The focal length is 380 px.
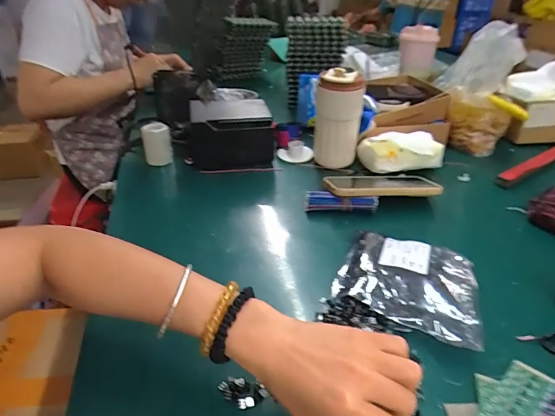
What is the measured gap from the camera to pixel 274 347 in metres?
0.27

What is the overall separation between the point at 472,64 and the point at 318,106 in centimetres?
34.5

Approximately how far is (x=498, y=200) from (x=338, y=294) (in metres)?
0.35

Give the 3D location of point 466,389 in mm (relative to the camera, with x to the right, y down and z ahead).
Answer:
(162, 156, 330)

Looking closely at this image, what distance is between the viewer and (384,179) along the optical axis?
63.6cm

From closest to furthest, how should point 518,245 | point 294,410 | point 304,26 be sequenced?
point 294,410 → point 518,245 → point 304,26

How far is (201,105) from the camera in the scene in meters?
0.70

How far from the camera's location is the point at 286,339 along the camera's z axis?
27.8 centimetres

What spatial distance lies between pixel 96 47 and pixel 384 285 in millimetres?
969

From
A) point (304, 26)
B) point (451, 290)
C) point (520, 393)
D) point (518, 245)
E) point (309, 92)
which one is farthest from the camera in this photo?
point (304, 26)

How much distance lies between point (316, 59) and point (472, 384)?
85.7cm

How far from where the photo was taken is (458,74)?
0.76m

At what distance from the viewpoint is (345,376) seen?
250mm

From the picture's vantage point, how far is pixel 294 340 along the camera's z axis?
0.28 meters

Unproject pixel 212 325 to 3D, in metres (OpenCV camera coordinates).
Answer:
(-0.048, 0.086, 0.282)

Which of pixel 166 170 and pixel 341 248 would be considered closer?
pixel 341 248

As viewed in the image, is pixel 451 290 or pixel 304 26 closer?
pixel 451 290

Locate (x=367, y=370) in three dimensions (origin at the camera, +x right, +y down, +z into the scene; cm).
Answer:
(6.1, 11.0, 25.9)

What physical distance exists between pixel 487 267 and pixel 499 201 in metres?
0.12

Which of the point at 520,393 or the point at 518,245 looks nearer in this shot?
the point at 520,393

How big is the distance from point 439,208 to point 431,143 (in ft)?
0.39

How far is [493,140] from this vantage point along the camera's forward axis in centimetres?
72.5

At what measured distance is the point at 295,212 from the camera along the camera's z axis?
1.872ft
